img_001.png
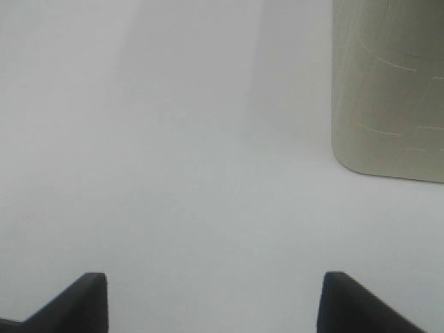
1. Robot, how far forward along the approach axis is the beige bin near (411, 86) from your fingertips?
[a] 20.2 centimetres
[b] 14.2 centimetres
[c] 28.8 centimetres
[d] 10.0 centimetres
a
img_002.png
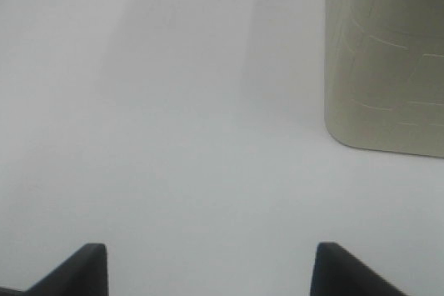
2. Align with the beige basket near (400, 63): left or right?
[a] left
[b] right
b
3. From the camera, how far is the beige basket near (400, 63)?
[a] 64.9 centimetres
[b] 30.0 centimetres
b
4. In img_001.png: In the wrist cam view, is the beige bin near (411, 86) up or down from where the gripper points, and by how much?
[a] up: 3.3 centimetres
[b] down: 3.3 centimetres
a
